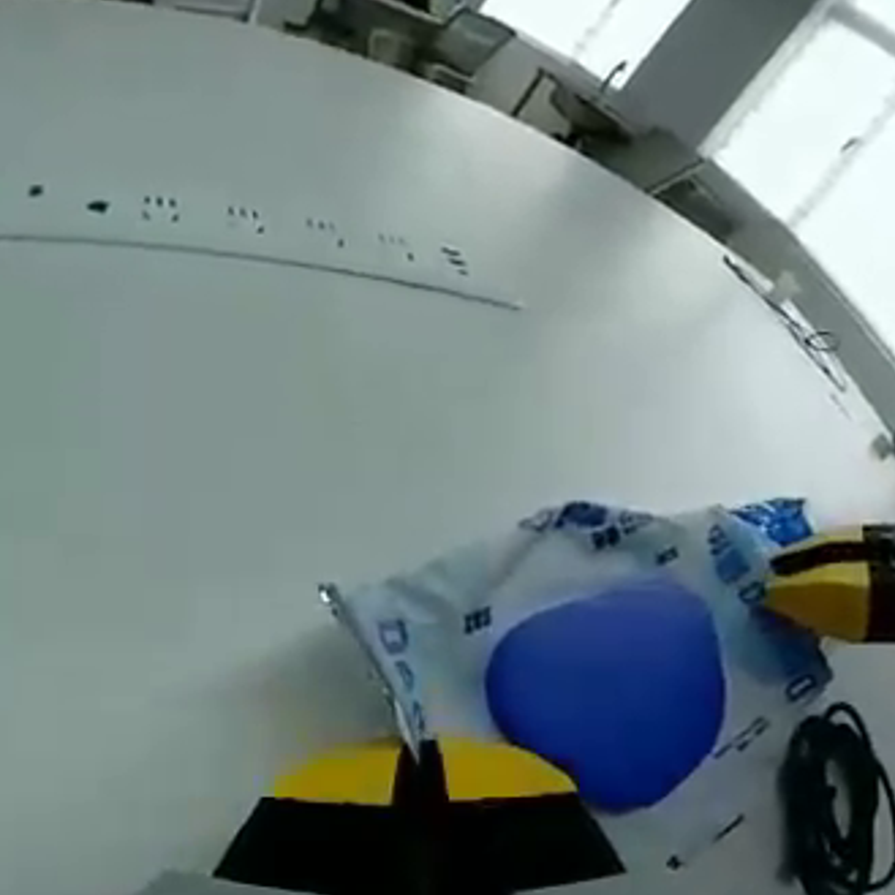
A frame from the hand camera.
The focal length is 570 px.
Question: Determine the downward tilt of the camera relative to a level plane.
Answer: 39°

